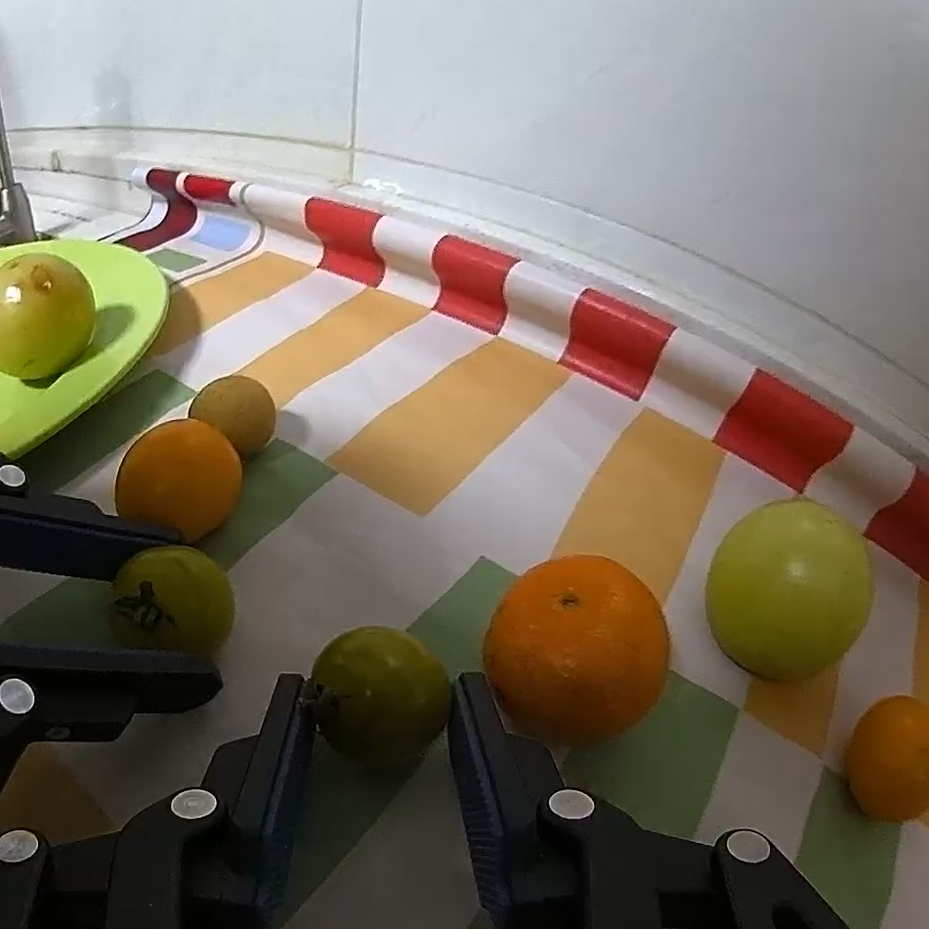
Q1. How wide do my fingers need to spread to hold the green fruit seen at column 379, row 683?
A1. 25 millimetres

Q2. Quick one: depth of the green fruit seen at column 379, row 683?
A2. 107 millimetres

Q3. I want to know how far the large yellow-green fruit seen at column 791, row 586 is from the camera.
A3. 124 millimetres

